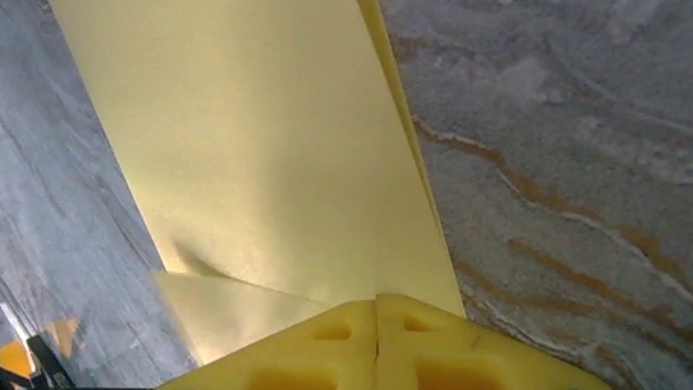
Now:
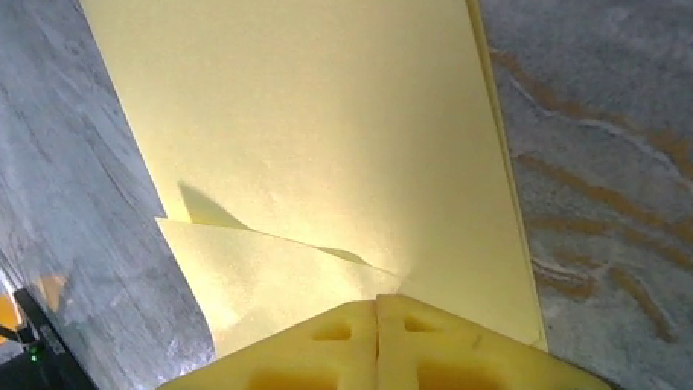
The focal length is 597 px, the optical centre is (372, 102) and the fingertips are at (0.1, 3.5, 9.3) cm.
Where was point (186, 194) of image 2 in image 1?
[180, 249]
